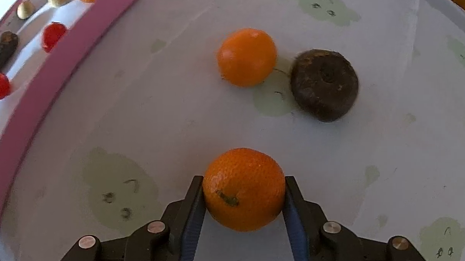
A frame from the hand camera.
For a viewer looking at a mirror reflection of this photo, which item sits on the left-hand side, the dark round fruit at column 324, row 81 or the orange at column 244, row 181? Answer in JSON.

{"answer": "the dark round fruit"}

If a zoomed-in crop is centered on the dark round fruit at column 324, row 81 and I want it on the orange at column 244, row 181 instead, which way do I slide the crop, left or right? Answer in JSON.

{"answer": "left"}

